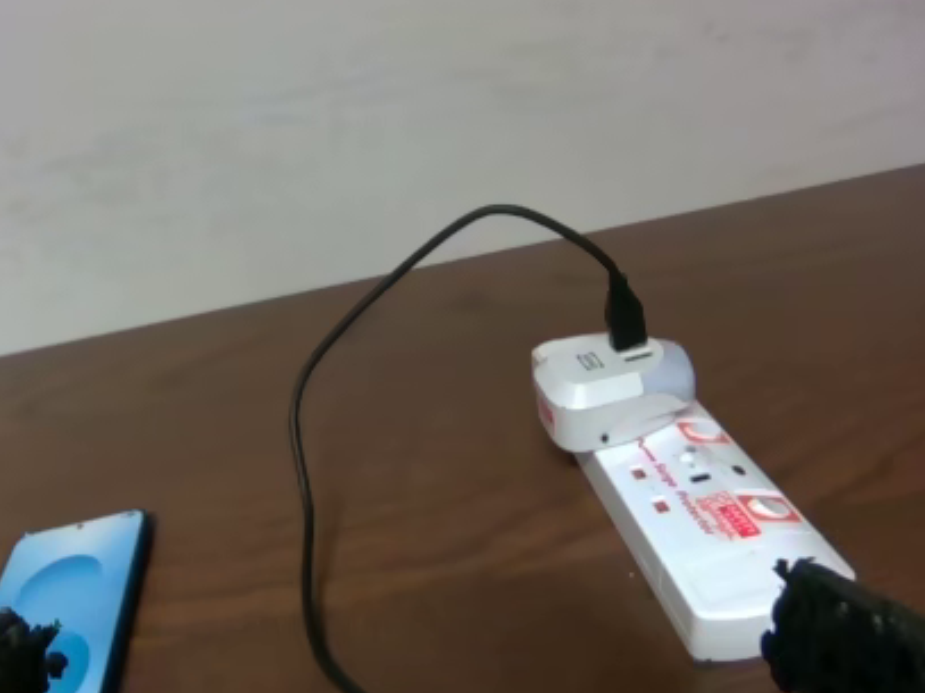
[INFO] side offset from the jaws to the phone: 146 millimetres to the left
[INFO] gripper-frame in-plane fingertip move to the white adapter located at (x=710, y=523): 128 millimetres to the right, 95 millimetres down
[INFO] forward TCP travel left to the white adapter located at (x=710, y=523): 167 millimetres
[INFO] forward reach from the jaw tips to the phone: 216 millimetres
